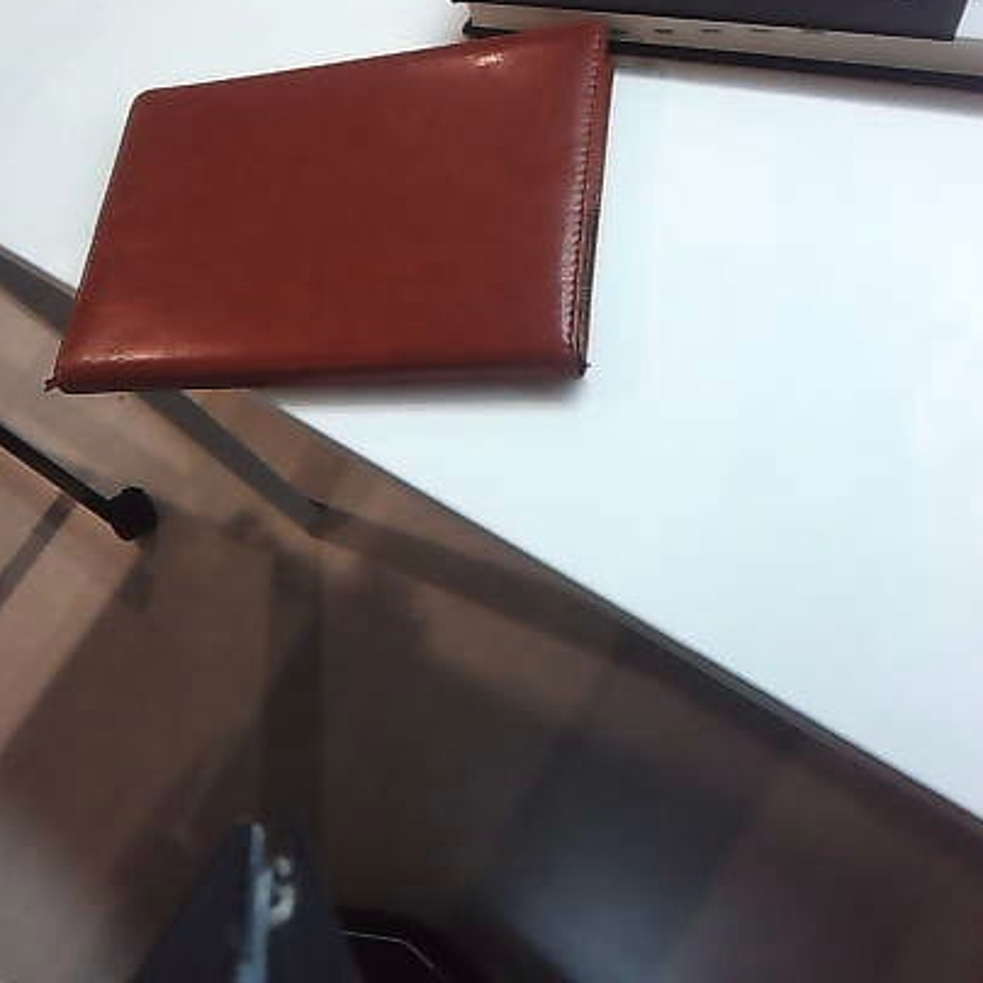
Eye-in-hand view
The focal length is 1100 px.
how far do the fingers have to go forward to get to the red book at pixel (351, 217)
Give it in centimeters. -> 34.2cm along the approach axis.
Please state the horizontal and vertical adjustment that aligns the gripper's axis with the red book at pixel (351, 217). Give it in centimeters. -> Move the gripper 0.2cm to the left and 8.4cm down.
